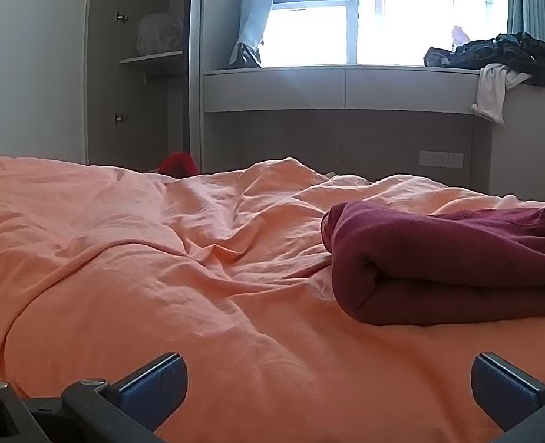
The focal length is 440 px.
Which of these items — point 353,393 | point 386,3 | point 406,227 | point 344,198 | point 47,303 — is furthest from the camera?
point 386,3

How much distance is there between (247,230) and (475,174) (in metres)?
1.836

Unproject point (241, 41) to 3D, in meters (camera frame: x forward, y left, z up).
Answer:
(2.121, 0.175, 0.913)

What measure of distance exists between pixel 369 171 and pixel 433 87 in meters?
0.734

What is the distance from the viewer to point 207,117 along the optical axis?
83.10 inches

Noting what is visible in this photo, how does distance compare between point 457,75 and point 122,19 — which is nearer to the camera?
point 457,75

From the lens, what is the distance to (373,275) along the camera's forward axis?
276 mm

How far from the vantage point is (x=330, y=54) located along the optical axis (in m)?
2.507

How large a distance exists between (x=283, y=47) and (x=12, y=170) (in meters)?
2.111

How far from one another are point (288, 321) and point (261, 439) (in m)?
0.100

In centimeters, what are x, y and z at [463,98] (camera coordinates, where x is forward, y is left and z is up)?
(174.0, -81.4, 54.6)

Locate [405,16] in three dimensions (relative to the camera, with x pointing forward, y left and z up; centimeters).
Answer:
(248.1, -79.5, 130.4)

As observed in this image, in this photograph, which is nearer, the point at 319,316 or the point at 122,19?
the point at 319,316

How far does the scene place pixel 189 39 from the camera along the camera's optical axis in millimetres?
1807

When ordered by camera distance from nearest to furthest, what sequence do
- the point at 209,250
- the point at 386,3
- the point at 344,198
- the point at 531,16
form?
the point at 209,250 < the point at 344,198 < the point at 531,16 < the point at 386,3

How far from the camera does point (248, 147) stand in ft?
8.385

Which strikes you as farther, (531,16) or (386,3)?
(386,3)

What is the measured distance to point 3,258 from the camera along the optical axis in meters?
0.375

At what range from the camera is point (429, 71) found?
1763 millimetres

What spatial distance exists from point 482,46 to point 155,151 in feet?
6.149

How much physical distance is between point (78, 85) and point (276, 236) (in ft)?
5.760

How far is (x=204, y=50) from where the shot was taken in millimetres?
1995

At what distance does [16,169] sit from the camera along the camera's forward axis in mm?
779
